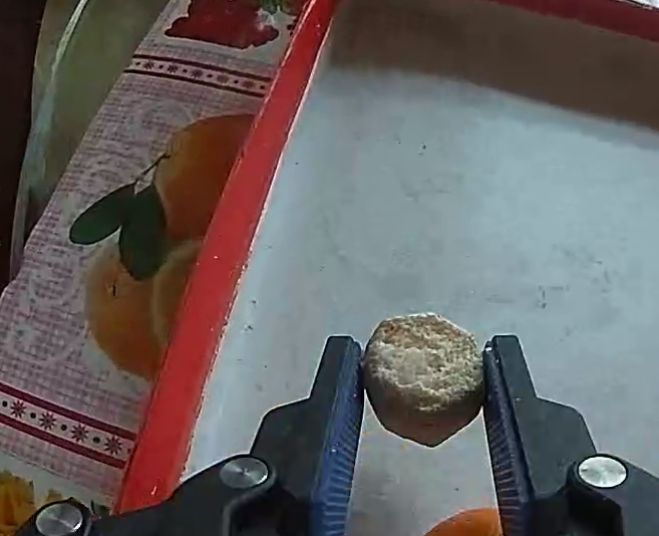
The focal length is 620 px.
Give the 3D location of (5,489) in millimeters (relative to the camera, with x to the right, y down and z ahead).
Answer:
(-85, 59, 138)

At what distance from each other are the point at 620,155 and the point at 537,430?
0.135m

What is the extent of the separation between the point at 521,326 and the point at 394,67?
3.82 inches

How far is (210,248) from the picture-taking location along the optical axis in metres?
0.137

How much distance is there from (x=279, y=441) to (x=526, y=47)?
0.557 feet

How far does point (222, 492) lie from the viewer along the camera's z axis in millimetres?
82

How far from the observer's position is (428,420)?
11.2 cm

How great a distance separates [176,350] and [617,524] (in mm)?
89

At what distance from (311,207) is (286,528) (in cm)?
10.9

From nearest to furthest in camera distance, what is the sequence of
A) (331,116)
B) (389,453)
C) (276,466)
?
(276,466) < (389,453) < (331,116)

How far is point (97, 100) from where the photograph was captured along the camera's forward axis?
201mm

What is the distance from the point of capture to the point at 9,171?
0.217m

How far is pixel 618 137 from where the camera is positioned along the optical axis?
0.635ft

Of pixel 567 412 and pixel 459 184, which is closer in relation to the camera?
pixel 567 412

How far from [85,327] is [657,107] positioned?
0.204m

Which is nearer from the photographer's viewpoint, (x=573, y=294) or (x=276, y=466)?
(x=276, y=466)

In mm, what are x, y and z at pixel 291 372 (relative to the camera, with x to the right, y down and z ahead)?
(-10, 26, 153)

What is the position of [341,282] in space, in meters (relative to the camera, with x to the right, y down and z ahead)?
(0.003, 0.004, 0.166)

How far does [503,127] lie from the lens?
0.192 m

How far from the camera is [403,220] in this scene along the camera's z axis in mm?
176

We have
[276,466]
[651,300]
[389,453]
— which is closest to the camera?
[276,466]

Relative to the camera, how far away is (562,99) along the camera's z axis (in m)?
0.200

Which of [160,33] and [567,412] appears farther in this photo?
[160,33]
